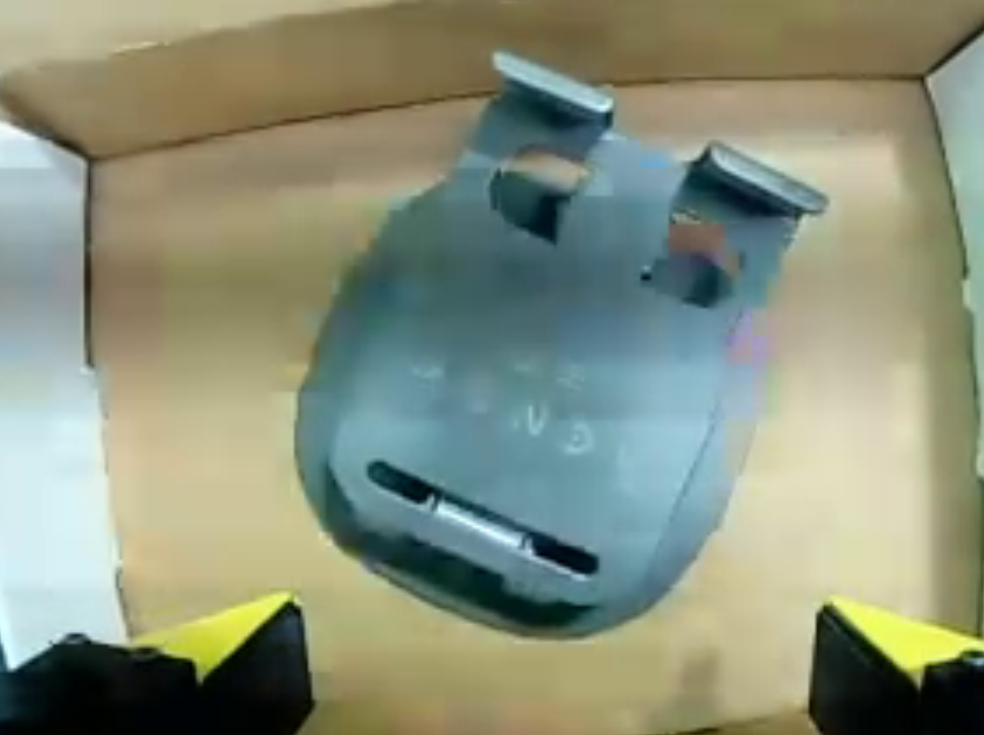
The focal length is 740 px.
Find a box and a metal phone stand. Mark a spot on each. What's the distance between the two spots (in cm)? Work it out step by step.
Box: pixel (29, 369), depth ≈ 11.4 cm
Metal phone stand: pixel (537, 397), depth ≈ 12.1 cm
Difference across the image ≈ 9.7 cm
Depth difference = 12.1 - 11.4 = 0.7 cm
Total distance = √(difference across the image² + depth difference²) = √(9.7² + 0.7²) = 9.7 cm
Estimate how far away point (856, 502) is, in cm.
13.7
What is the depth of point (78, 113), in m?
0.114
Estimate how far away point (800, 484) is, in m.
0.136
